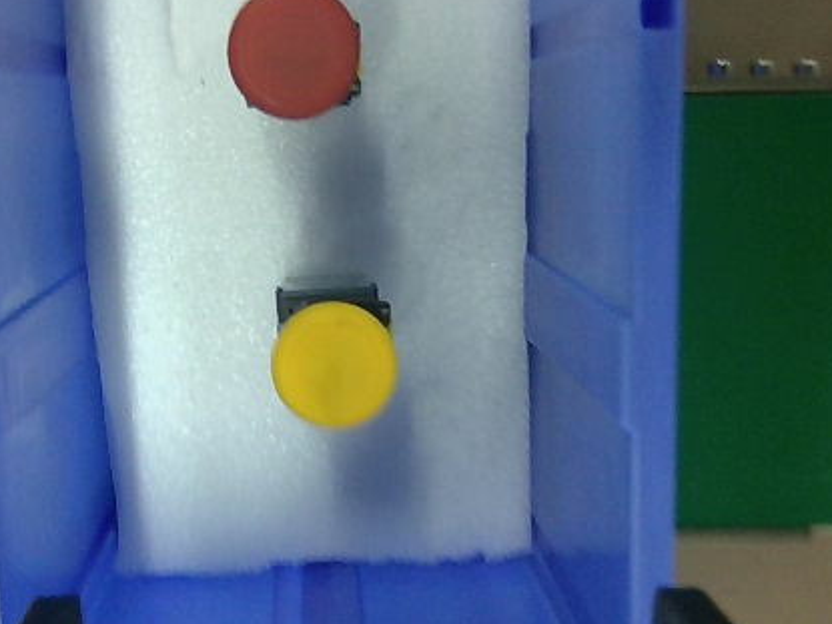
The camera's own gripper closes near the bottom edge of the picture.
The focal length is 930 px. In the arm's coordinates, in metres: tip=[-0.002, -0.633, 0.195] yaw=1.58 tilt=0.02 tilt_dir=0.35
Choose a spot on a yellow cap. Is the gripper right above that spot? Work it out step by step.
Yellow cap: pixel (333, 352)
Going straight down, the gripper lands at: (329, 416)
Offset right in the image ~ 0.002 m
Offset up in the image ~ 0.020 m
Image right, in the arm's axes = (cos(yaw), sin(yaw)) = (cos(1.58), sin(1.58)) = (-0.009, 1.000)
Image up, in the arm's axes = (-sin(yaw), cos(yaw)) = (-1.000, -0.009)
Move = offset right * image right + offset up * image up = 0.002 * (-0.009, 1.000) + 0.020 * (-1.000, -0.009) = (-0.020, 0.002) m
New position = tip + move = (-0.002, -0.633) + (-0.020, 0.002) = (-0.022, -0.631) m
Length of the move = sqrt((-0.020)**2 + 0.002**2) = 0.02010 m
Lined up (within 0.02 m)? 0.02010 >= 0.02, so no
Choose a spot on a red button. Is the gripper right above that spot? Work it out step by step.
Red button: pixel (293, 37)
Going straight down, the gripper lands at: (329, 416)
Offset right in the image ~ -0.009 m
Offset up in the image ~ 0.111 m
Image right, in the arm's axes = (cos(yaw), sin(yaw)) = (cos(1.58), sin(1.58)) = (-0.009, 1.000)
Image up, in the arm's axes = (-sin(yaw), cos(yaw)) = (-1.000, -0.009)
Move = offset right * image right + offset up * image up = -0.009 * (-0.009, 1.000) + 0.111 * (-1.000, -0.009) = (-0.111, -0.010) m
New position = tip + move = (-0.002, -0.633) + (-0.111, -0.010) = (-0.113, -0.643) m
Length of the move = sqrt((-0.111)**2 + (-0.010)**2) = 0.111 m
Lined up (within 0.02 m)? 0.111 >= 0.02, so no
